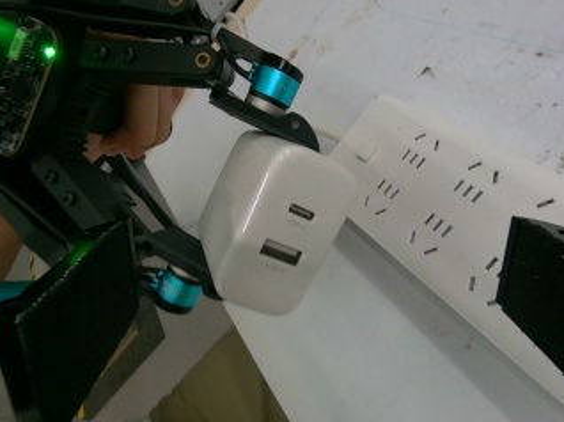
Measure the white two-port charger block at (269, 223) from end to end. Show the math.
Real size ≈ 4.8 cm
Opposite edges: (232, 302), (304, 150)
Apparent size = √((304 − 232)² + (302 − 150)²) = 168 px
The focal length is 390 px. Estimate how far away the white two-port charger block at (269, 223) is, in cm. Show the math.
Depth = focal length × real size ÷ apparent size = 390 × 4.8 ÷ 168 = 11.1 cm
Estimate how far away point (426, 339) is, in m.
0.23
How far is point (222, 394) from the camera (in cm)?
46.2
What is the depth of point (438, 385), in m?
0.21
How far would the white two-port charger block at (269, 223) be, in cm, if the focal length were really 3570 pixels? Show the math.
Depth = focal length × real size ÷ apparent size = 3570 × 4.8 ÷ 168 = 102.0 cm
